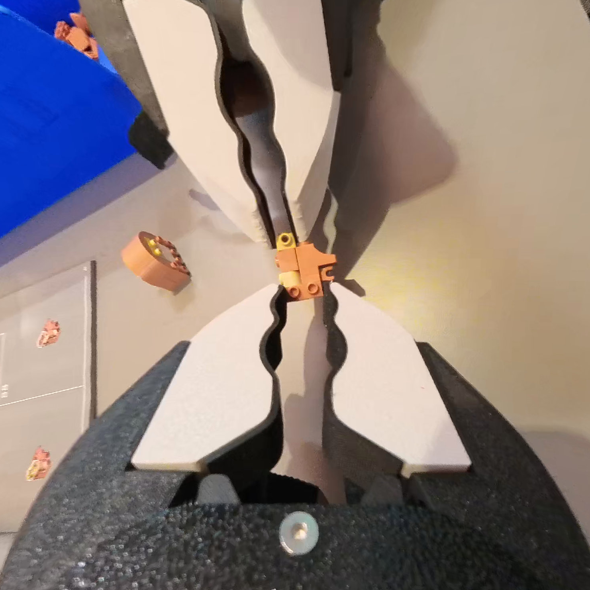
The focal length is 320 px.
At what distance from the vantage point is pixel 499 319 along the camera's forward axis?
138mm

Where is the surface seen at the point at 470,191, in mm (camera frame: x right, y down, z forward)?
(85, -49, 156)

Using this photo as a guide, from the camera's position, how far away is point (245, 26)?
0.377ft

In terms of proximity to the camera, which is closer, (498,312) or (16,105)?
(498,312)

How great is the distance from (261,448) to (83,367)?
0.22 meters

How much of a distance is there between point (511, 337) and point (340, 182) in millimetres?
118

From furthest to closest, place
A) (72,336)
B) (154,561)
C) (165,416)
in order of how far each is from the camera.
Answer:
(72,336) > (165,416) > (154,561)

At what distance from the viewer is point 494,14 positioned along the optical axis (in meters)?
0.17

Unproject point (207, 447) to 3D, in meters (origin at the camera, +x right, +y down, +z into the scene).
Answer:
(-0.018, 0.031, 0.064)

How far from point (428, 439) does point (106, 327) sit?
235mm

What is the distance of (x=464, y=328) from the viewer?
0.467ft

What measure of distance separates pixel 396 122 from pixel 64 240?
0.27m

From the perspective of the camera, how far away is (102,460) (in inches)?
2.42

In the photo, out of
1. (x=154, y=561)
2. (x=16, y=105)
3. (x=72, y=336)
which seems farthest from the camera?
(x=72, y=336)

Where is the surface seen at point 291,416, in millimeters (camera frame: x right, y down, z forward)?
(-2, 64, 164)

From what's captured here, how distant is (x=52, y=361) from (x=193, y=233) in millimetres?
148

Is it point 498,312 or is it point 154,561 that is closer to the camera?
point 154,561

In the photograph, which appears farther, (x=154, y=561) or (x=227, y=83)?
(x=227, y=83)

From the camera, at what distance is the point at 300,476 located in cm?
15.5

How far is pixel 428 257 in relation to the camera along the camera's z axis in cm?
15.6

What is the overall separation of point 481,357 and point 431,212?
74 millimetres

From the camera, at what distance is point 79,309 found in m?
0.25

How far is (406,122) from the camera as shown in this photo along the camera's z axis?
0.18 m
